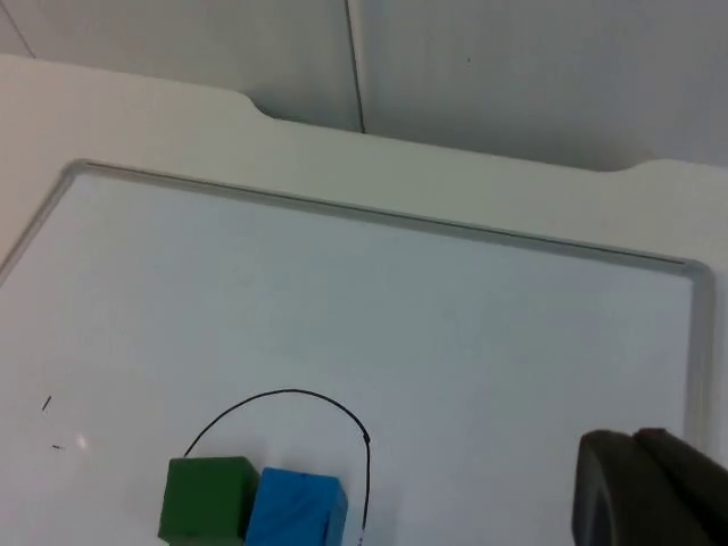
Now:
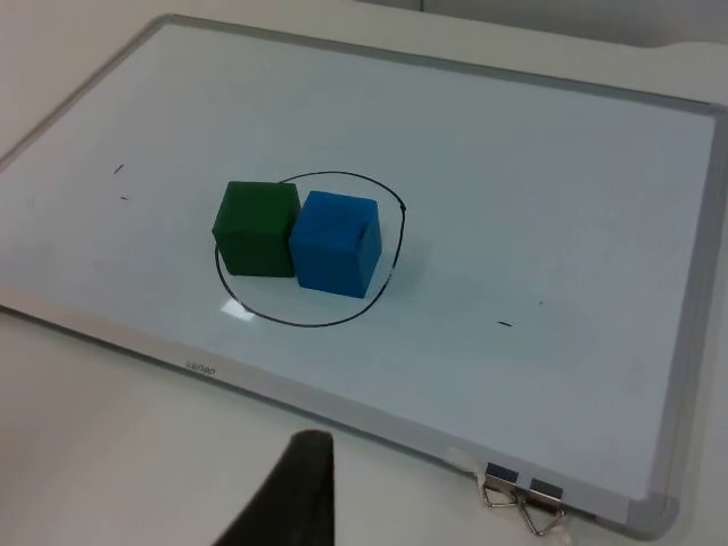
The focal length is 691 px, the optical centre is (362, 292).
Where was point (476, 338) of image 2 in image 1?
out of view
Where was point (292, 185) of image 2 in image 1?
[242, 459]
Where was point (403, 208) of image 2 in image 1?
[366, 439]
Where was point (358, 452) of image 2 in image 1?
out of view
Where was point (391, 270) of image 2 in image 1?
[361, 532]
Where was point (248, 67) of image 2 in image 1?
[179, 239]
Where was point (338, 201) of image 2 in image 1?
[295, 485]
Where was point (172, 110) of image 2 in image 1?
[99, 309]
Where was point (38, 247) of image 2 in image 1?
out of view
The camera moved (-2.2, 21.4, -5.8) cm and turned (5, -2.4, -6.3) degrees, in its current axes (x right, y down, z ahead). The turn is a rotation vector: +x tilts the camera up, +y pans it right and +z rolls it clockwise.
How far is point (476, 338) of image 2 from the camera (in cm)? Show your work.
Same point in image 1: out of view, so can't triangulate
Depth ~ 46.2 cm
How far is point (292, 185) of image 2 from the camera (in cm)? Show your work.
Same point in image 1: (242, 459)
Lens distortion: small
With the camera's turn undone = (242, 459) rotated by (-5, 2.4, 6.3) degrees = (248, 510)
Disparity in y = 510 - 185 = 325 px
Pixels from centre = 510 - 292 = 218 px
Depth = (focal length * move down - pixels from centre * move ahead) / disparity = (691 * 21.4 - 218 * (-5.8)) / 325 = (14787.4 - (-1264.4)) / 325 = 16051.8 / 325 = 49.4 cm
